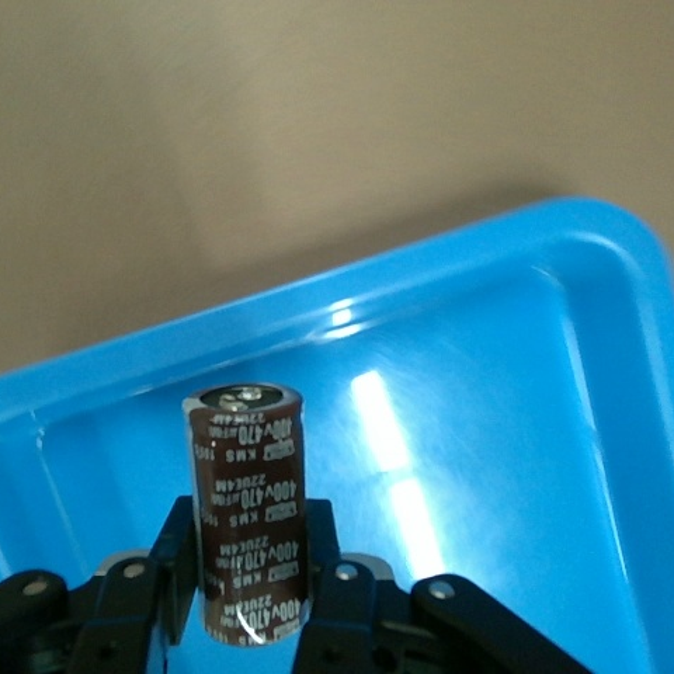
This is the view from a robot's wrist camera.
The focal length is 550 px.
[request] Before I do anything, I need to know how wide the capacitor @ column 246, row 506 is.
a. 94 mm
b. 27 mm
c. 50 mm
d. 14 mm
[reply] b
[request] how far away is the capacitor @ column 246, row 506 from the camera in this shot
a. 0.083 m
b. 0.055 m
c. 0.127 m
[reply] c
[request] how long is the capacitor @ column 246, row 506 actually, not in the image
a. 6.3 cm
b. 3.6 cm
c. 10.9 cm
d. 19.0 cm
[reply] a
